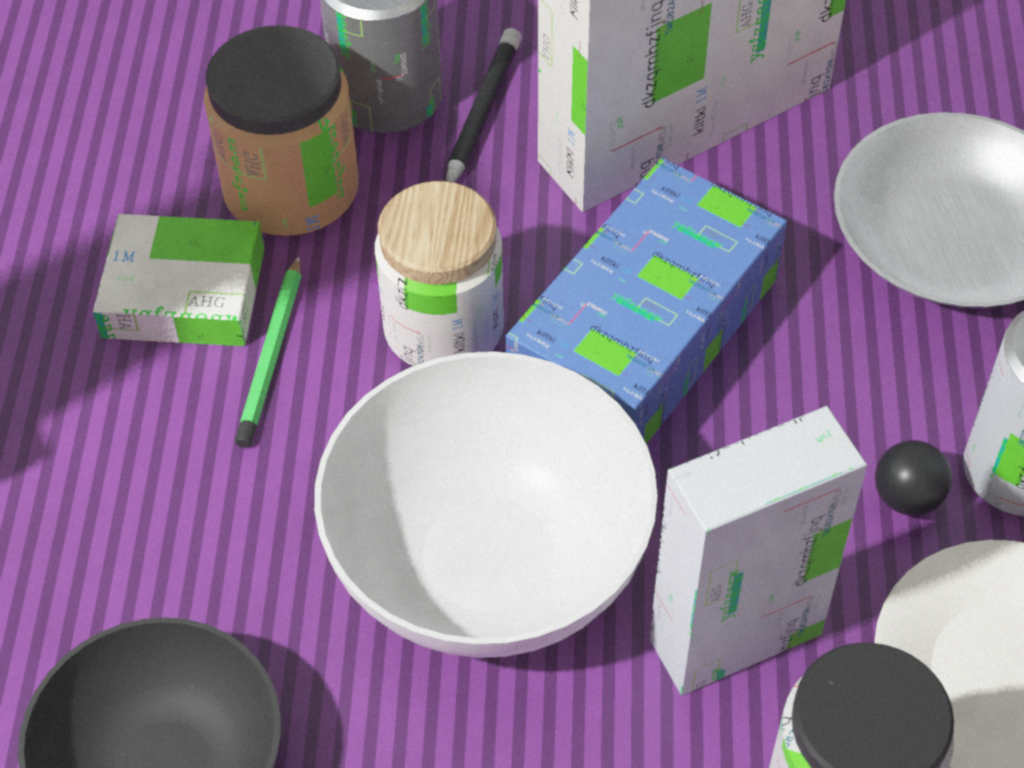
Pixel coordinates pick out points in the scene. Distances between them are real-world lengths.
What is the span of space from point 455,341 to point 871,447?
0.251 meters

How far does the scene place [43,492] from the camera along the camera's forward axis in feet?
3.549

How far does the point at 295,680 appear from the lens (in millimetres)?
1011

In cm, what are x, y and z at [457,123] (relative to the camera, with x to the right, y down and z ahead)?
(-3.6, -17.3, 124.5)

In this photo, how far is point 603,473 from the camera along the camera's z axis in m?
1.049

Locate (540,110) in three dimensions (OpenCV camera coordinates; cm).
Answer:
(1.8, -17.3, 118.2)

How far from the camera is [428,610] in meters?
1.027

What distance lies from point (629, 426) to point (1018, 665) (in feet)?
0.806

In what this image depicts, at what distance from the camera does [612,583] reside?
1.003 meters

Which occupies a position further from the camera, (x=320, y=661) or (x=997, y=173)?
(x=997, y=173)

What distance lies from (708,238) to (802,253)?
0.094 metres

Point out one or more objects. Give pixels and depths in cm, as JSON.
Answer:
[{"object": "box", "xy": [180, 280], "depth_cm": 113.5}, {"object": "ball", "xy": [913, 477], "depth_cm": 103.6}]

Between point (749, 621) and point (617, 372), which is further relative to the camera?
point (617, 372)

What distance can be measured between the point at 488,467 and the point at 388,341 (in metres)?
0.110

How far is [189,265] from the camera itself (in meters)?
1.142

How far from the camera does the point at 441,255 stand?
105.2 centimetres

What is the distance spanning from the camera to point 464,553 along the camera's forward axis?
105.1 cm

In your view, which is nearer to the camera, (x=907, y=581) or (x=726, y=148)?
(x=907, y=581)
